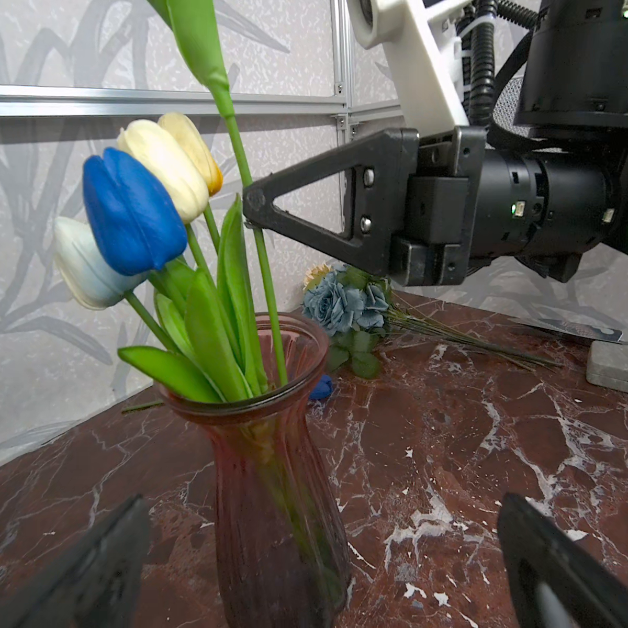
Query: In which horizontal direction in the image should the gripper be moved to increase its clearance from the white tulip located at x=96, y=284?
Result: right
Query: which way does the white tulip located at x=96, y=284 need to move to get to the vase? left or right?
Result: right
Query: In the image, should the white tulip located at x=96, y=284 move up or down to reach the vase?
Result: down
Query: hey, quick one: if someone slid the blue tulip located at x=138, y=227 over to the vase, would it be getting closer to the camera or farther from it?
Result: farther
